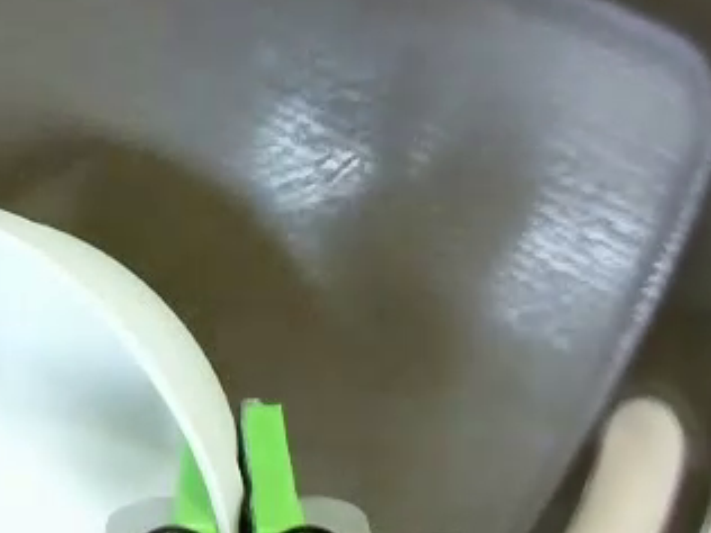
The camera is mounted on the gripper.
Report the point-to-point distance between the spot at pixel (163, 363) and the spot at pixel (565, 507). Give it in millimeters. Spell it out.
One hundred thirty-six millimetres
What's the camera depth reading for the spot at pixel (19, 480)? Give it in millimeters. Spell it out.
One hundred sixty-two millimetres
What's the depth to the spot at pixel (147, 437)? Give it in millimeters. Spell it out.
One hundred fifty-seven millimetres
How much farther off is the spot at pixel (565, 507) than the spot at pixel (163, 363)? Give it in millimeters. Spell it out.
Ninety-two millimetres
Estimate depth: the spot at pixel (487, 477). Give it in millimeters. Spell it out.
Two hundred twelve millimetres
Let me know the depth of the spot at pixel (608, 378). Give it in millimeters. Spell it out.
Two hundred three millimetres
For this image, determine the depth of the spot at pixel (156, 250). Give it in millimeters. Spell it out.
Two hundred two millimetres
